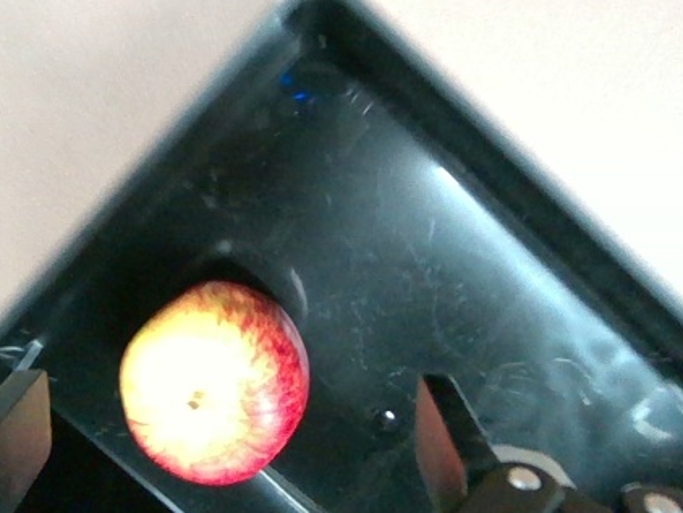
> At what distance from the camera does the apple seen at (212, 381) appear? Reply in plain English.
The distance between the lens and the apple seen at (212, 381) is 0.224 metres.
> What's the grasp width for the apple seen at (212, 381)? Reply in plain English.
The span of the apple seen at (212, 381) from edge to edge is 0.074 metres.
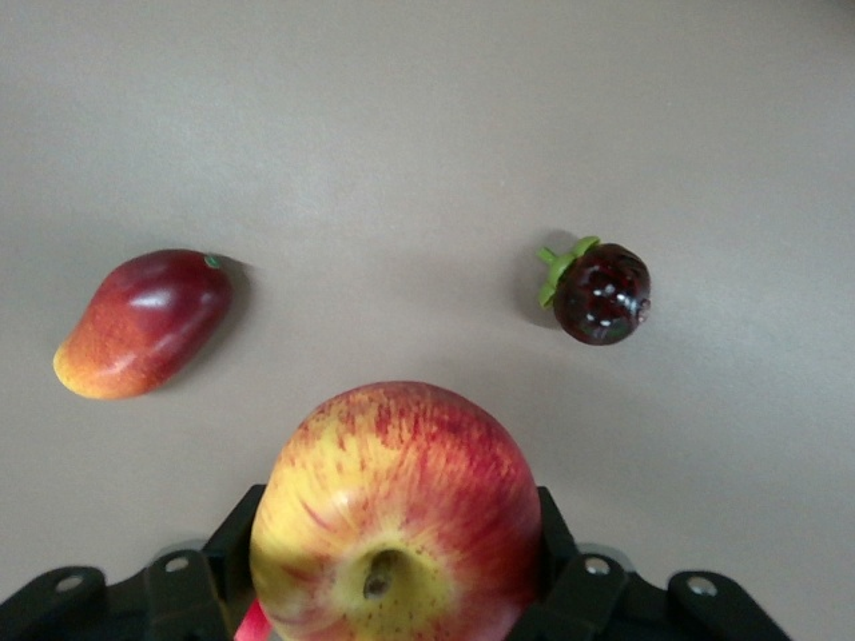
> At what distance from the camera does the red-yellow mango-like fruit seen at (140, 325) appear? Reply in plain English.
The distance between the lens and the red-yellow mango-like fruit seen at (140, 325) is 0.293 metres.
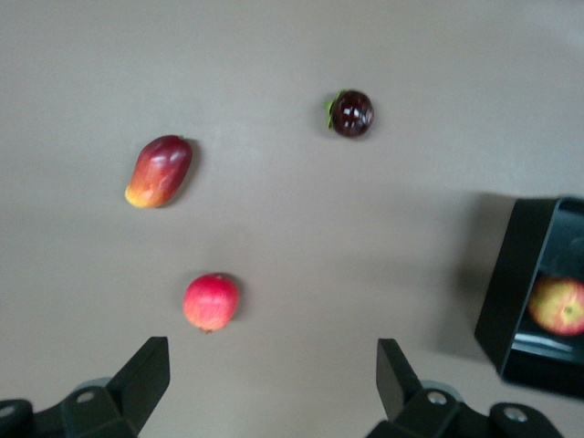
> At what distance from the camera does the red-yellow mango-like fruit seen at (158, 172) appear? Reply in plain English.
The distance between the lens and the red-yellow mango-like fruit seen at (158, 172) is 0.480 metres.
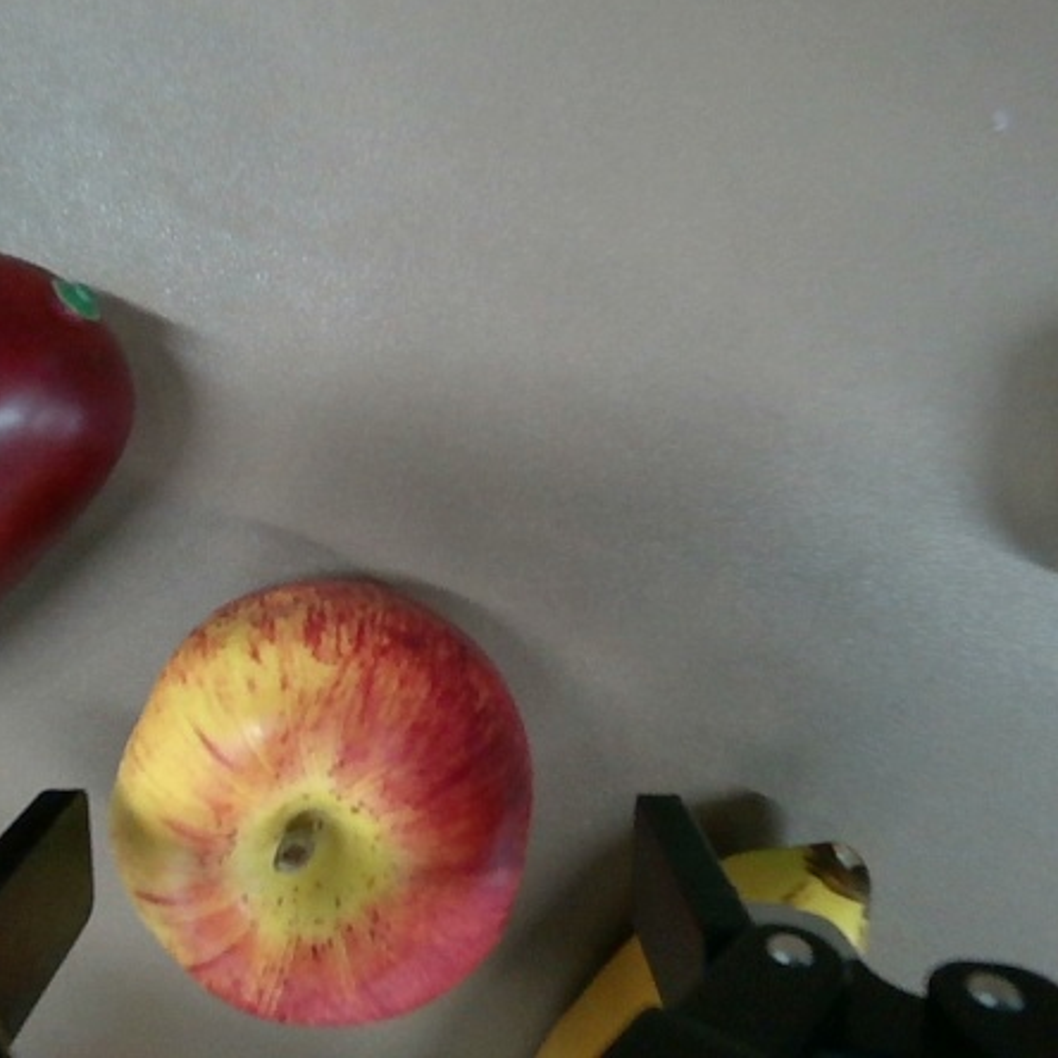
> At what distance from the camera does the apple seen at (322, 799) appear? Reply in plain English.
The distance between the lens and the apple seen at (322, 799) is 0.145 metres.
